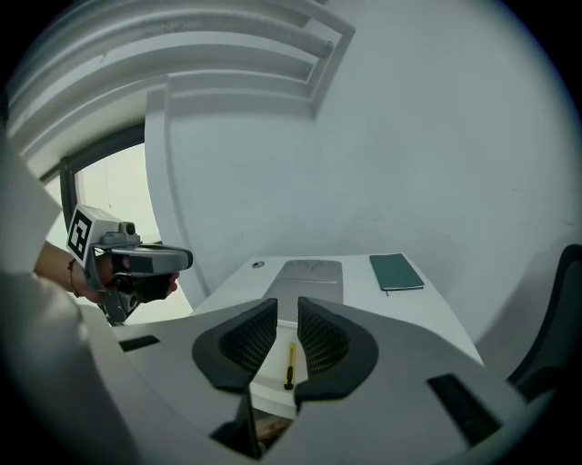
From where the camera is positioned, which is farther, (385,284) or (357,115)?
(357,115)

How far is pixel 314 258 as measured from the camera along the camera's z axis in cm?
65.3

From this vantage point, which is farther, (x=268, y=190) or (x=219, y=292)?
(x=268, y=190)

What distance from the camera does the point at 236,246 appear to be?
73.4 cm

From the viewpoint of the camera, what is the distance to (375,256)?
0.541 metres

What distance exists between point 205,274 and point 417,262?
1083 mm

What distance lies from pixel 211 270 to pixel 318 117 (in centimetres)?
118.0

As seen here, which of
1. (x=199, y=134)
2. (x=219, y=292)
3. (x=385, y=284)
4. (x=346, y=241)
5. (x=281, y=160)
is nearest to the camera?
(x=385, y=284)

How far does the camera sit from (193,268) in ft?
1.998

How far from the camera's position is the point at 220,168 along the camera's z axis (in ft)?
2.052

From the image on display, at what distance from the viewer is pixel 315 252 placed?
1.027 meters

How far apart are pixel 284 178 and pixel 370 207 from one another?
522mm

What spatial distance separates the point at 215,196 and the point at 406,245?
38.10 inches

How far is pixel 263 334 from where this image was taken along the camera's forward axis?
0.266 ft

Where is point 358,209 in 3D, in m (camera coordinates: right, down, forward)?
(0.387, -0.119, 0.740)

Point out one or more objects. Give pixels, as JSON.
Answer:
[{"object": "open white box", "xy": [272, 376]}, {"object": "utility knife", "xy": [289, 363]}]

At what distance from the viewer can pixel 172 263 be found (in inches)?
5.32

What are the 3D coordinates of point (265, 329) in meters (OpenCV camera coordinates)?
(-0.018, 0.071, 0.085)
